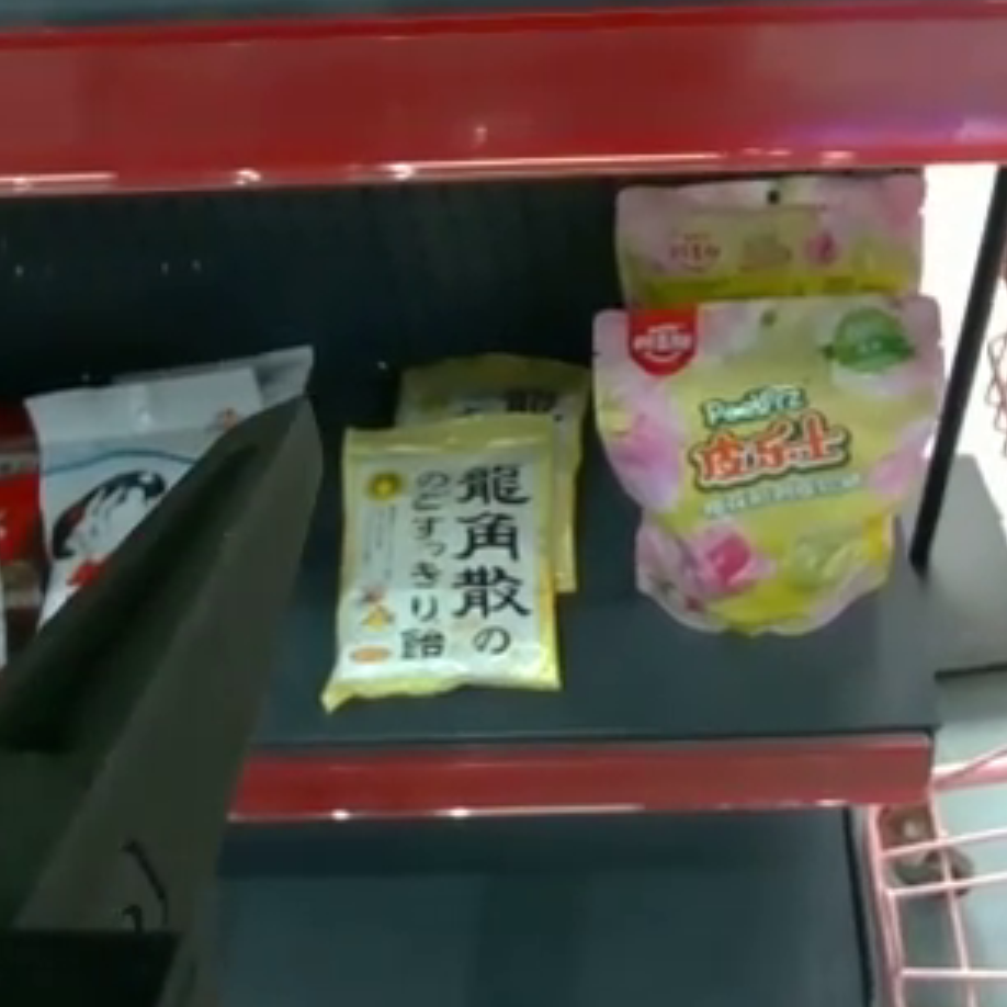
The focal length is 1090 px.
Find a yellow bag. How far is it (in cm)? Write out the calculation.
Pixel: (445, 564)
Edges: (339, 568), (555, 549)
Span in pixels = sqrt((555 - 339)^2 + (568 - 549)^2) = 217 px
Real span ≈ 12.6 cm
Depth = focal length * real span / span in pixels = 1090 * 12.6 / 217 = 63.3 cm
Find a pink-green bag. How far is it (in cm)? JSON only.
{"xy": [768, 452], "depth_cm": 54.0}
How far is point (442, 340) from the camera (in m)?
0.74
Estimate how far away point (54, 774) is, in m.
0.07
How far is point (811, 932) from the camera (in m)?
0.89
